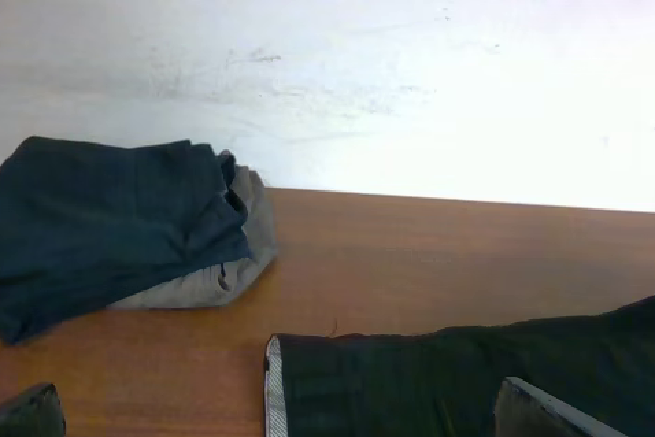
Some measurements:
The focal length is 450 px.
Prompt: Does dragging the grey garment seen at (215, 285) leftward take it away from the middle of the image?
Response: yes

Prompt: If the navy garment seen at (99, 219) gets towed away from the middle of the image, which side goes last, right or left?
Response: right

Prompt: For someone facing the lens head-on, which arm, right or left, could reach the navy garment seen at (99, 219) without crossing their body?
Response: right

